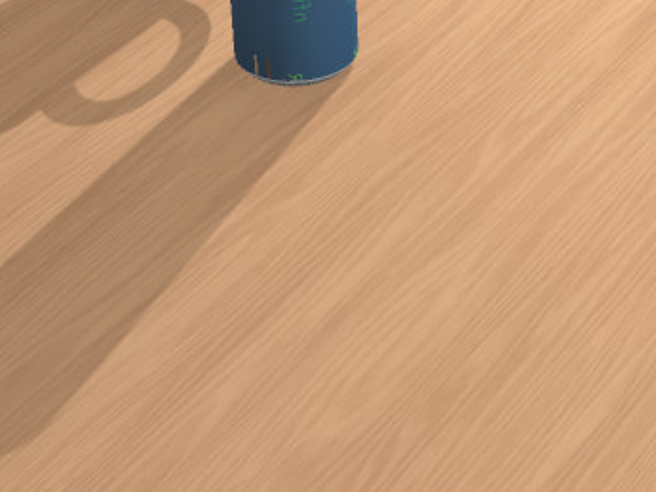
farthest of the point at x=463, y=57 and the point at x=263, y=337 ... the point at x=463, y=57
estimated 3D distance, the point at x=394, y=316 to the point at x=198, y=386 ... 8 cm
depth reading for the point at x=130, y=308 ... 79 cm
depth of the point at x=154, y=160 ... 87 cm
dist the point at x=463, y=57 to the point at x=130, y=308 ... 22 cm
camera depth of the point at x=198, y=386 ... 75 cm
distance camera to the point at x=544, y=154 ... 87 cm
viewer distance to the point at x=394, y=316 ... 78 cm
